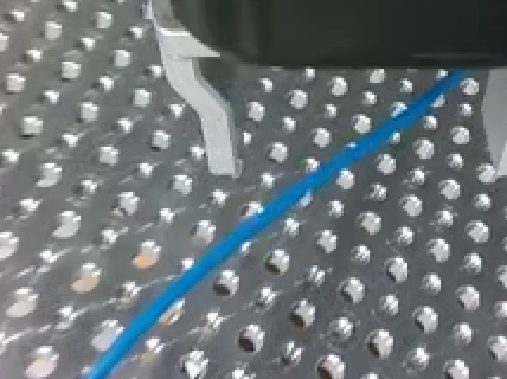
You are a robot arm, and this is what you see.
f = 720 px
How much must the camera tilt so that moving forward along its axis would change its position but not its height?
60 deg

